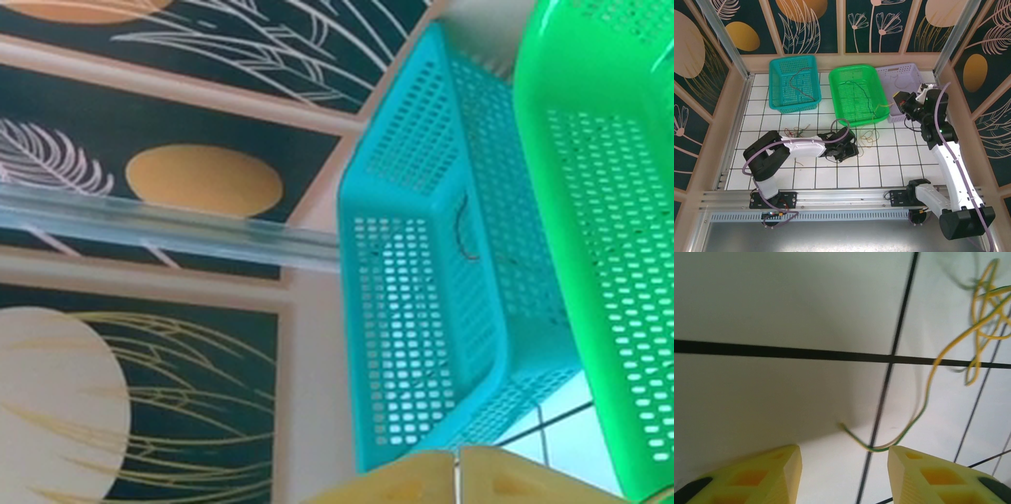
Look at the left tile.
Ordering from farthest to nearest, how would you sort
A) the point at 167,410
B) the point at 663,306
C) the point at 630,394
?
the point at 167,410, the point at 663,306, the point at 630,394

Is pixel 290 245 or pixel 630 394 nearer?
pixel 630 394

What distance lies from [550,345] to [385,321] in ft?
0.855

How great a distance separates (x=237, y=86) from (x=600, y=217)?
42.5 cm

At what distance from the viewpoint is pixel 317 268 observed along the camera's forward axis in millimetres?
1047

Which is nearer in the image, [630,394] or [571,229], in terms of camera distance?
[630,394]

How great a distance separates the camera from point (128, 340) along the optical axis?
0.930m

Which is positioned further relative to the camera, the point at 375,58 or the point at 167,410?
the point at 167,410

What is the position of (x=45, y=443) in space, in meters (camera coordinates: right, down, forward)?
(-0.300, 0.198, 0.858)

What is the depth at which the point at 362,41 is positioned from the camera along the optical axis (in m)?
0.698

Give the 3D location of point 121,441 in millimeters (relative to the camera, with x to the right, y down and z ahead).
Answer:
(-231, 204, 883)

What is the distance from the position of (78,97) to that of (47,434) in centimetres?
35.6

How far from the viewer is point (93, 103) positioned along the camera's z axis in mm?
789

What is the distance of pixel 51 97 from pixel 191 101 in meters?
0.132

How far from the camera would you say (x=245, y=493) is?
0.901 metres

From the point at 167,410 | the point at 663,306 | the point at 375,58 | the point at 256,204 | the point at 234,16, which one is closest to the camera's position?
the point at 663,306

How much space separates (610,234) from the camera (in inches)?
17.63

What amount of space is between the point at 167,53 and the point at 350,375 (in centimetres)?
34.0

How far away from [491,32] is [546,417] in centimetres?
34.5

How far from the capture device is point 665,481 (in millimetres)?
358

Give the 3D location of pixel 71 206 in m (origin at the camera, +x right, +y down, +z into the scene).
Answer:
(-0.309, -0.055, 0.947)

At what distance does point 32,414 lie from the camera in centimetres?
86.5

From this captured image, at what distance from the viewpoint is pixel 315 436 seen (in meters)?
0.952
